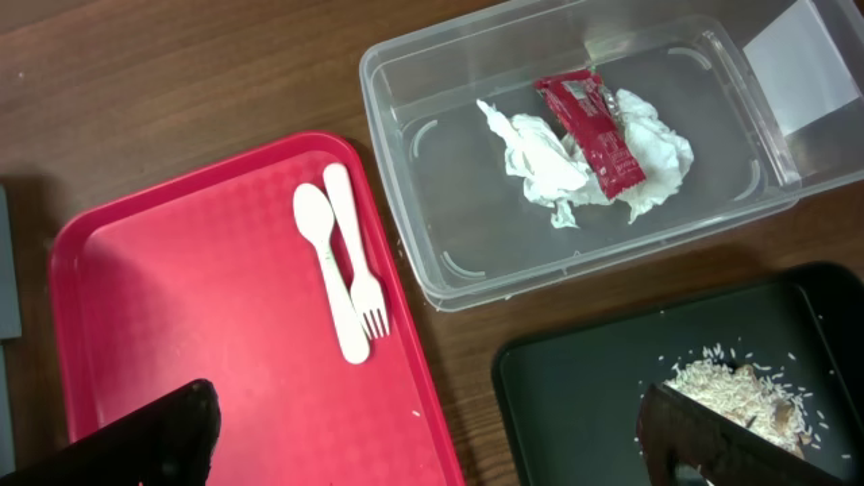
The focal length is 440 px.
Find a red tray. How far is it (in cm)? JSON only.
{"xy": [177, 311], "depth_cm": 38.6}
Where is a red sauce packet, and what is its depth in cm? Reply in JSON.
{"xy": [590, 128], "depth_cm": 34.0}
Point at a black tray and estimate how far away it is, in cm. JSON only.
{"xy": [581, 393], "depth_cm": 34.1}
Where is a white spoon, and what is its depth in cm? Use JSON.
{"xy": [326, 257], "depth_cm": 36.9}
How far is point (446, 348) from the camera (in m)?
0.358
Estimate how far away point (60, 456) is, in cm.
6.1
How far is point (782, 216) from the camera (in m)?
0.356
